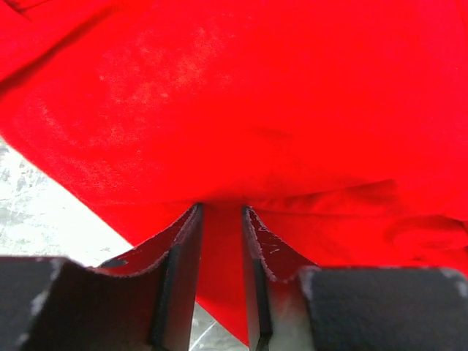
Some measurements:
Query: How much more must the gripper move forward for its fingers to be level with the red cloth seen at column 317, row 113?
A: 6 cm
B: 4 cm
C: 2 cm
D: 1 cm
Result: B
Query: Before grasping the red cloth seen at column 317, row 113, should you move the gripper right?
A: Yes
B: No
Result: A
